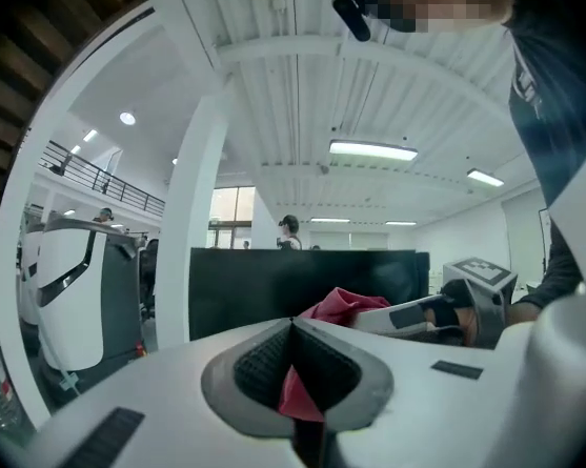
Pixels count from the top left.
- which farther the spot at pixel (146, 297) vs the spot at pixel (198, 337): The spot at pixel (146, 297).
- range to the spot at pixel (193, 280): 21 centimeters.
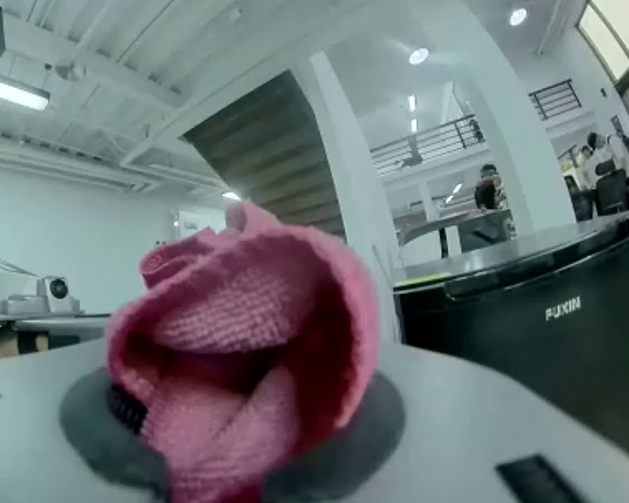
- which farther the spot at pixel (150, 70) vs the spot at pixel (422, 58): The spot at pixel (422, 58).
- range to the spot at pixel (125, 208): 260 centimeters.
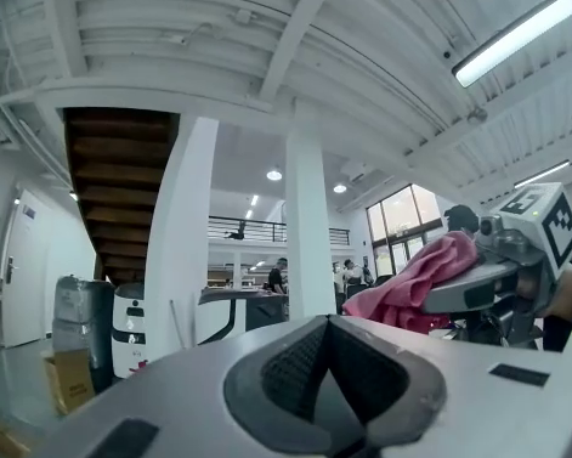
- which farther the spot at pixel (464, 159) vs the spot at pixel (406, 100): The spot at pixel (464, 159).
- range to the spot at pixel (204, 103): 125 centimeters.
